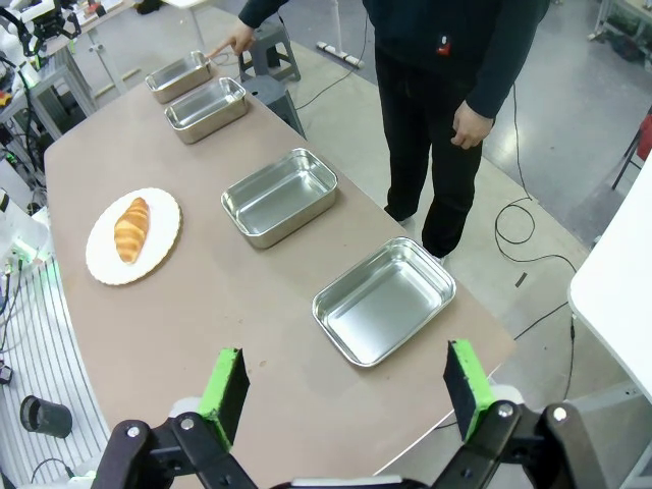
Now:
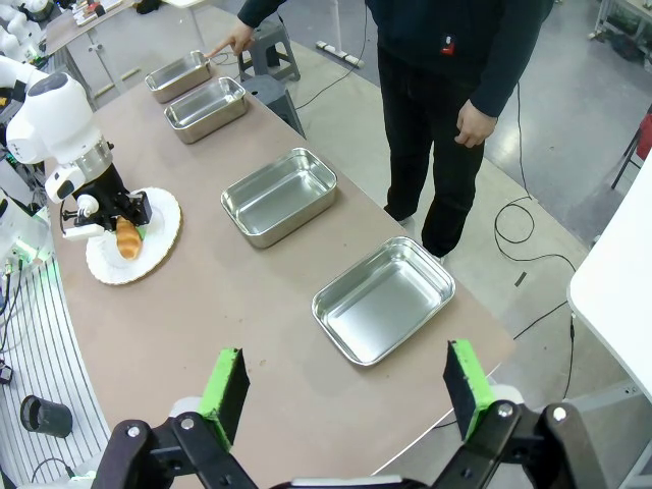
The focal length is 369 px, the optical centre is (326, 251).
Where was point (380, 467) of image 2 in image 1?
[381, 467]
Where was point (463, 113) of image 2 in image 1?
[458, 114]
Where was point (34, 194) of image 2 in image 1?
[34, 193]
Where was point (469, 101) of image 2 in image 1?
[465, 102]
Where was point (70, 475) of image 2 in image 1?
[70, 475]
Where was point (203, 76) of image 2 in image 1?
[203, 77]
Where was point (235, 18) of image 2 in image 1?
[236, 19]
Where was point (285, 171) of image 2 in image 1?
[286, 172]
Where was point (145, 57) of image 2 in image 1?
[145, 57]
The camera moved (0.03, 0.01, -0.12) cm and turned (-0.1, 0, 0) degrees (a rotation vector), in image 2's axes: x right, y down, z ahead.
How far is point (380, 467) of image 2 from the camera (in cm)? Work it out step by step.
Match in image 1: (381, 467)
Lens distortion: too large to triangulate
Depth ≈ 42.7 cm
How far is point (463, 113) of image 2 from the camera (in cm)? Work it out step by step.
Match in image 1: (458, 114)
Lens distortion: too large to triangulate
Depth ≈ 78.8 cm
